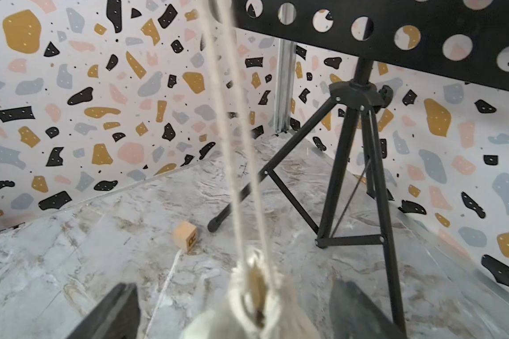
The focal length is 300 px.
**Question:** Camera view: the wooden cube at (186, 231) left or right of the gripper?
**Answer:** left

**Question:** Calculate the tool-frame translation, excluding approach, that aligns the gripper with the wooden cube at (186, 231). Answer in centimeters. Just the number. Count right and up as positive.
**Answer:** [-8.6, -27.2]

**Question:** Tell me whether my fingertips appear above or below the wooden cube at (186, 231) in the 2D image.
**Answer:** below

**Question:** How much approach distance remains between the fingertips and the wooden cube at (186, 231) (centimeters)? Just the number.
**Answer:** 30.3

